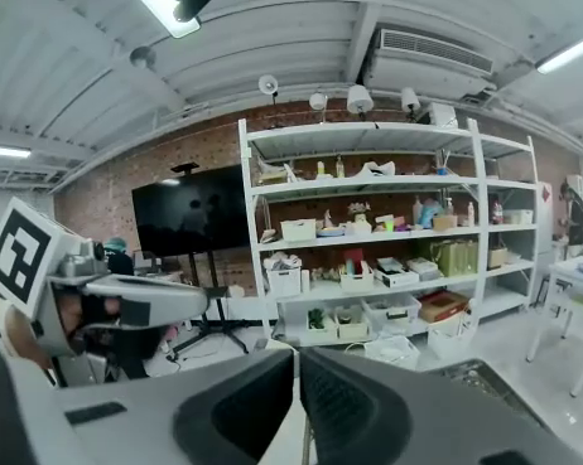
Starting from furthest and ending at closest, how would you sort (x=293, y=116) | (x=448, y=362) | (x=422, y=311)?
(x=293, y=116) → (x=422, y=311) → (x=448, y=362)

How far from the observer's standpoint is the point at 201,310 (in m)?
0.161

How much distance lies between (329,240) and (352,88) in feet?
4.280

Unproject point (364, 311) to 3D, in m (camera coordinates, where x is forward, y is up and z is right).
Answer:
(1.539, -0.698, 0.648)

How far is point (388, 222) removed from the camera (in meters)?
1.427

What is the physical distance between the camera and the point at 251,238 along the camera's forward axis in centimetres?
143.3

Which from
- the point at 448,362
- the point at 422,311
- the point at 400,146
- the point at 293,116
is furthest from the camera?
the point at 293,116

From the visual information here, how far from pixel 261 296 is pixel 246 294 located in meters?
0.788

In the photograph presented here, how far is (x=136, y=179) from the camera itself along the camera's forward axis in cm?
223.6

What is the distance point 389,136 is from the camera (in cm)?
151.9

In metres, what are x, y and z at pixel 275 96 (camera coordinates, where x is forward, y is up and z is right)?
(1.589, 1.257, -0.146)

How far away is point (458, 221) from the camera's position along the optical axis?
1422 millimetres

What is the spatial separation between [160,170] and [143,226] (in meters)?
0.942

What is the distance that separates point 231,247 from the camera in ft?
5.425

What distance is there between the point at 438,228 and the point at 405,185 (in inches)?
21.84

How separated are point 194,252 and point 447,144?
2766 mm

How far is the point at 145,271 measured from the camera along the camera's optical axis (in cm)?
186.6

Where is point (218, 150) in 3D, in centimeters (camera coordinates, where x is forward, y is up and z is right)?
(210.7, 97.1, -84.2)

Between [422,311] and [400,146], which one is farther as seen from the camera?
[400,146]

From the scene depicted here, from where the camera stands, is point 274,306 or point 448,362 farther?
point 274,306

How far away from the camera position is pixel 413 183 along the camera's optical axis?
1449 mm

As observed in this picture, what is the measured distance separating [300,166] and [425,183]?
1225 mm
